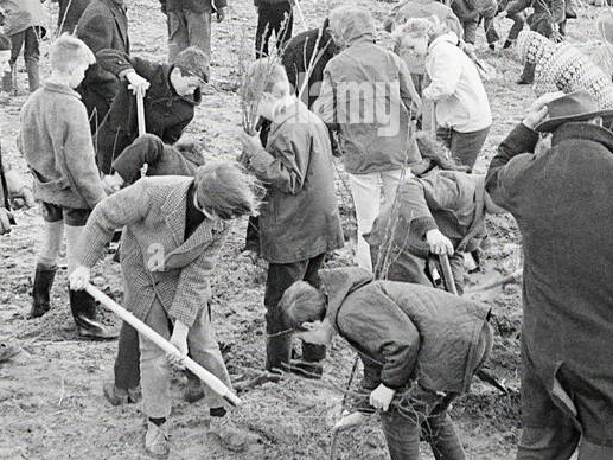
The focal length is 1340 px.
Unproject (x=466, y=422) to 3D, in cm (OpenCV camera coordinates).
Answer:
(83, 99, 699)

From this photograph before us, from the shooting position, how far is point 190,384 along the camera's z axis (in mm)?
6862

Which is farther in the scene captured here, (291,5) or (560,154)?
(291,5)

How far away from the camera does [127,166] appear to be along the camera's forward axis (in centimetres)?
687

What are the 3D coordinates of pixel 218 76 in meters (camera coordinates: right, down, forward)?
(-0.96, -1.68, 14.60)

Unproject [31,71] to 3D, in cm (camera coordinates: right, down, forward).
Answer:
(-259, -149, 1265)

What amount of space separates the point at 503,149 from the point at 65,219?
3306 mm

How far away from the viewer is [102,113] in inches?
361

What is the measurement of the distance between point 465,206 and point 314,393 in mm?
1295

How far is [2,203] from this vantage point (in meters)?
7.20

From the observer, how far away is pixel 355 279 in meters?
5.41

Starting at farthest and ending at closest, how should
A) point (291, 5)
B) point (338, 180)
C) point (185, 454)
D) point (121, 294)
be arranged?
point (291, 5) > point (338, 180) > point (121, 294) > point (185, 454)

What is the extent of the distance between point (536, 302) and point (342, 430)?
5.89 ft

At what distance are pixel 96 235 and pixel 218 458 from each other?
3.85 ft

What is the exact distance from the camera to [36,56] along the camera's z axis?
1297 centimetres

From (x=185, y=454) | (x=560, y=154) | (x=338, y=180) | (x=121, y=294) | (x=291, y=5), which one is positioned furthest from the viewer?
(x=291, y=5)

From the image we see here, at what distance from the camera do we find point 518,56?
16.7 metres

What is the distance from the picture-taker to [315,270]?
717 cm

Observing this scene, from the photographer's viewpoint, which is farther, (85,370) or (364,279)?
(85,370)

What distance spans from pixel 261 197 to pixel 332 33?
1.76m

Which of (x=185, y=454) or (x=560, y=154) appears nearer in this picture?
(x=560, y=154)

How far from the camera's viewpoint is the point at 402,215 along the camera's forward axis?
22.7 ft

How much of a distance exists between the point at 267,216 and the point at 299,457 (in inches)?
51.0
